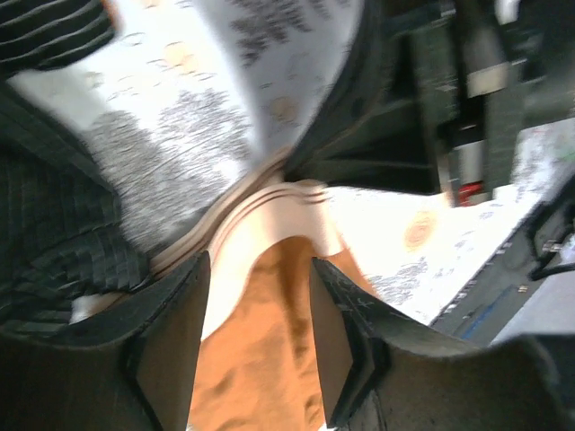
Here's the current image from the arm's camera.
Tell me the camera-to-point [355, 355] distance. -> The depth is 72 mm.
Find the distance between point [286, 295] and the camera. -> The depth is 247 mm.
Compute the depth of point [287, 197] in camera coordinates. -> Roughly 207 mm.
